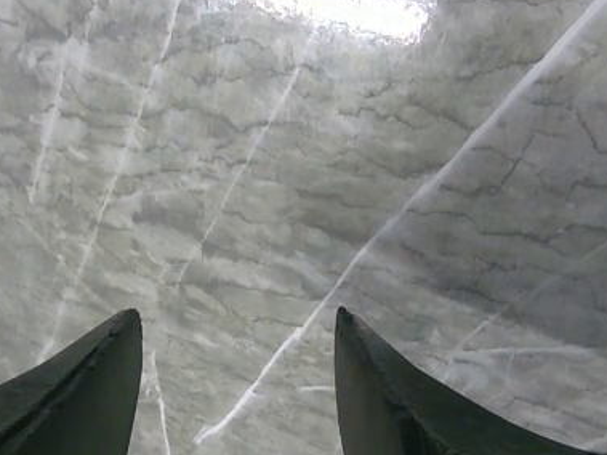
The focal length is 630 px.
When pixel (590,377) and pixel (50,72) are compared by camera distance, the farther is pixel (50,72).
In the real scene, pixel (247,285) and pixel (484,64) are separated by 99 mm, point to point.
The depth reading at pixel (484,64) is 127 mm.
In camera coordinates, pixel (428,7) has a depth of 127 mm.
